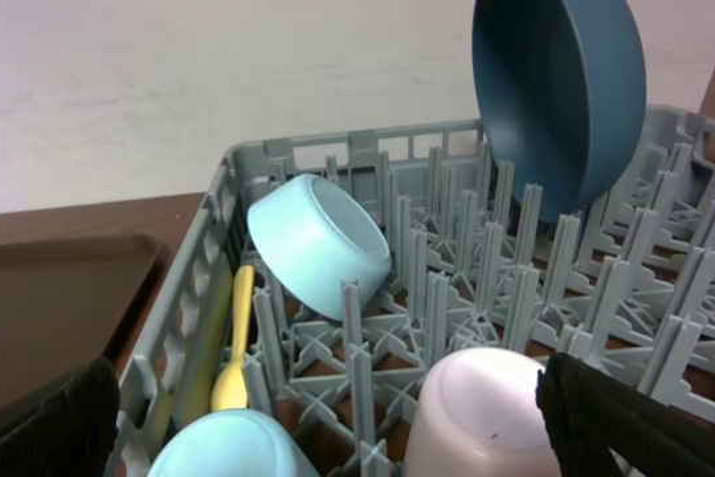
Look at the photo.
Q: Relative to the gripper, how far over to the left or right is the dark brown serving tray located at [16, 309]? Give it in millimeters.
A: Measured left/right from the fingertips, the dark brown serving tray located at [16, 309] sits 298 mm to the left.
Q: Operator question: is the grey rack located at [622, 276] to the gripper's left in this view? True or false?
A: false
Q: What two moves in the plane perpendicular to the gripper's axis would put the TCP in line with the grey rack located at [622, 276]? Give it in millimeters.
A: To line the gripper up with the grey rack located at [622, 276] in its own frame, it should move 178 mm to the right and 55 mm down.
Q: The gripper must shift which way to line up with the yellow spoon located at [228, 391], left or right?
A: Relative to the gripper, the yellow spoon located at [228, 391] is on the left.
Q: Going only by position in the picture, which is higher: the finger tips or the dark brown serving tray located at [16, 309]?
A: In the picture, the dark brown serving tray located at [16, 309] appears higher than the finger tips.
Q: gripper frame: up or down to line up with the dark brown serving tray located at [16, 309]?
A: In the gripper's frame, the vertical direction toward the dark brown serving tray located at [16, 309] is down.
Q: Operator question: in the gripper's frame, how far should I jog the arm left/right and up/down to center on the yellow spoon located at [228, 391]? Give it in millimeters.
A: The sideways and vertical offset from the gripper's axis to the yellow spoon located at [228, 391] is 61 mm to the left and 136 mm down.
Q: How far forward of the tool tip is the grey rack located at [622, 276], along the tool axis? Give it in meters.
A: The fingertips would draw even with the grey rack located at [622, 276] after a forward move of 0.149 m.
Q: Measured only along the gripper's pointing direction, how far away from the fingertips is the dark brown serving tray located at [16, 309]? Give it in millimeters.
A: In the gripper's forward direction, the gap from the tips to the dark brown serving tray located at [16, 309] measures 274 mm.
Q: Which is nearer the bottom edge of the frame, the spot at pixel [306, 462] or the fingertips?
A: The spot at pixel [306, 462] is nearer the bottom of the frame than the fingertips.
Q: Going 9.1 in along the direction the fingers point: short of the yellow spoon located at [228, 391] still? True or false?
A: false
